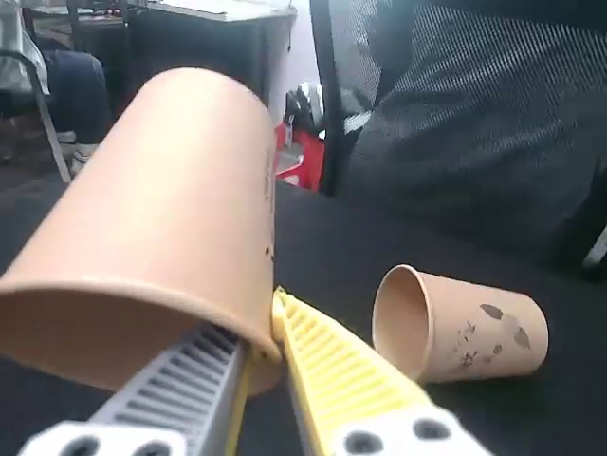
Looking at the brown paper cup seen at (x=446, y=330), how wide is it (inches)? 2.3 inches.
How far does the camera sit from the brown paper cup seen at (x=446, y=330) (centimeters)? 23.0 centimeters.
